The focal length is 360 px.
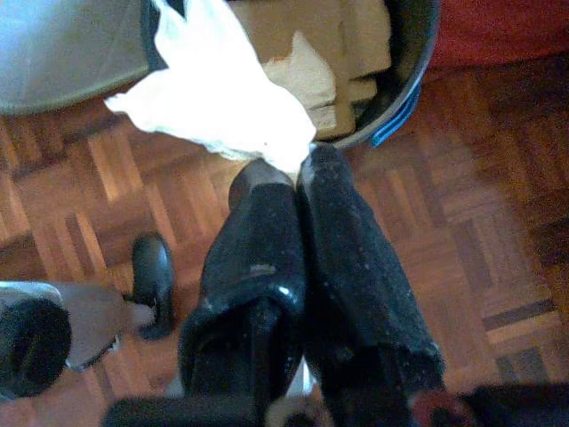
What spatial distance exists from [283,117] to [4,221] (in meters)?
0.81

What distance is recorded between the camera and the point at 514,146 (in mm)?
645

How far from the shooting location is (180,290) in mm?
671

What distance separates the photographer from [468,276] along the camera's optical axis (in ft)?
2.16

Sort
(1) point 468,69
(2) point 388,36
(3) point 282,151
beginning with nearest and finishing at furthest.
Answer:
(3) point 282,151
(2) point 388,36
(1) point 468,69

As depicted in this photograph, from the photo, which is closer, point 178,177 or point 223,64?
point 223,64

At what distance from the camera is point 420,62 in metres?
0.42

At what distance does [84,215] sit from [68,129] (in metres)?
0.16

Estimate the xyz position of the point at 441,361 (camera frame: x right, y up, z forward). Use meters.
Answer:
(0.027, -0.025, 0.061)

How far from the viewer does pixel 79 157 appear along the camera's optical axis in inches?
26.50

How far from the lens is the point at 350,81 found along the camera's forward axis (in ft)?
1.62

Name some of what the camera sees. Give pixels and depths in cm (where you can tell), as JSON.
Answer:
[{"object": "crumpled white tissue", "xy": [219, 93], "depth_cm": 8.9}, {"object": "parquet floor", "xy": [472, 241], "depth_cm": 65.7}, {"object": "dark shoe", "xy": [153, 277], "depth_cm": 64.0}, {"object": "black trash bin", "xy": [408, 68]}]

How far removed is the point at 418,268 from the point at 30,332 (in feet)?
1.91

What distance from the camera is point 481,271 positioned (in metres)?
0.66

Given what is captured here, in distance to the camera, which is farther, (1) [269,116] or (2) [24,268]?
(2) [24,268]

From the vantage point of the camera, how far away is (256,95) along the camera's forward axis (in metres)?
0.09

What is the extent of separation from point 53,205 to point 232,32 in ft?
2.40

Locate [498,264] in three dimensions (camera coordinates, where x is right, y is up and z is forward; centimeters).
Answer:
(39.2, -9.5, 65.6)
